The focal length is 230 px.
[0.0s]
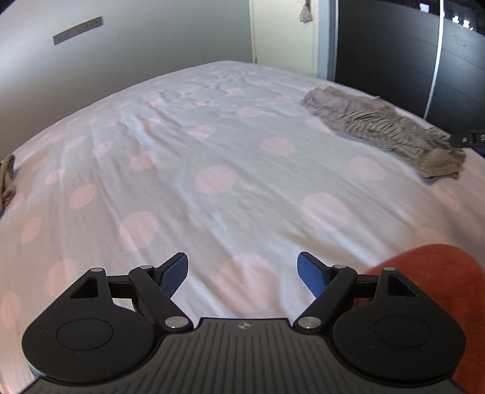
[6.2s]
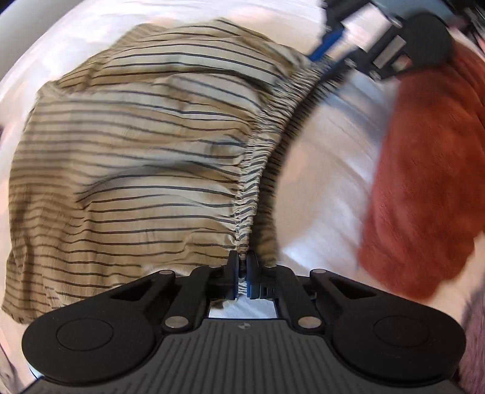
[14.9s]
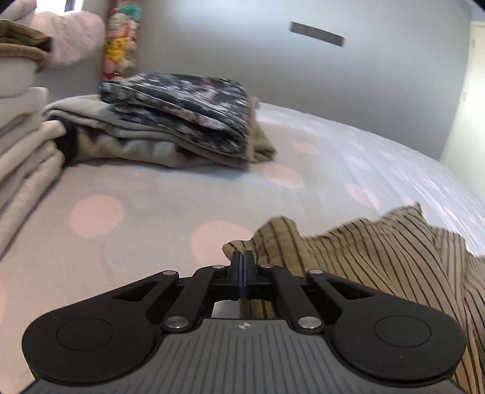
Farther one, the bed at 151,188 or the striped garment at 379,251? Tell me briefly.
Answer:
The bed is more distant.
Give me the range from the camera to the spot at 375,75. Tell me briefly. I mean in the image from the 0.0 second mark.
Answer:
Around 133.2 cm.
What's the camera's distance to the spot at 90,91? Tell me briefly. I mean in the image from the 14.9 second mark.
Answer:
Around 122.9 cm.
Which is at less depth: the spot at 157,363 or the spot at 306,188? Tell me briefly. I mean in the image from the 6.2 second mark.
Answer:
the spot at 157,363
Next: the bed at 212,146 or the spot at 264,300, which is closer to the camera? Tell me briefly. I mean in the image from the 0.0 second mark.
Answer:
The closer one is the spot at 264,300.
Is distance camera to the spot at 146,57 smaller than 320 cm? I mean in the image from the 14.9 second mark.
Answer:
Yes.
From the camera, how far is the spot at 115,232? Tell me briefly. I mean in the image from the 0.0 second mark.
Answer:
About 28.2 cm.
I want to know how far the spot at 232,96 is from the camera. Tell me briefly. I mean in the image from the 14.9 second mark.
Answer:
Maybe 39.8 cm.
